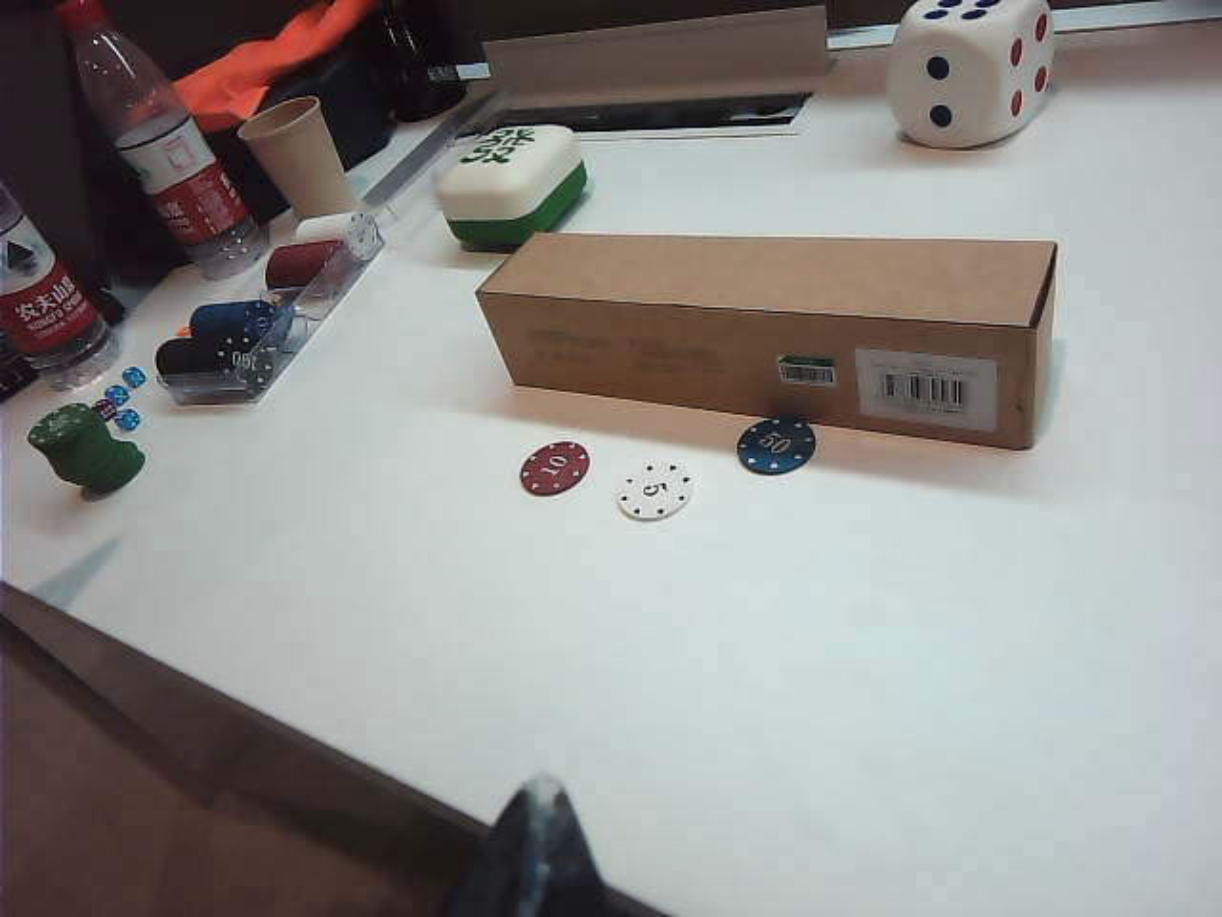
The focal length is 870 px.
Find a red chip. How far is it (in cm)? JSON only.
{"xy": [554, 469], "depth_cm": 46.3}
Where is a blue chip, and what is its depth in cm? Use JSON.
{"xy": [774, 444], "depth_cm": 43.0}
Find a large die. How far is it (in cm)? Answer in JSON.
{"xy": [972, 67], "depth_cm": 54.3}
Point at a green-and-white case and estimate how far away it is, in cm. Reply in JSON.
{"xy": [510, 180], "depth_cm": 61.8}
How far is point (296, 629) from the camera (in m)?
0.430
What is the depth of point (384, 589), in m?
0.433
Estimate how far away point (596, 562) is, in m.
0.407
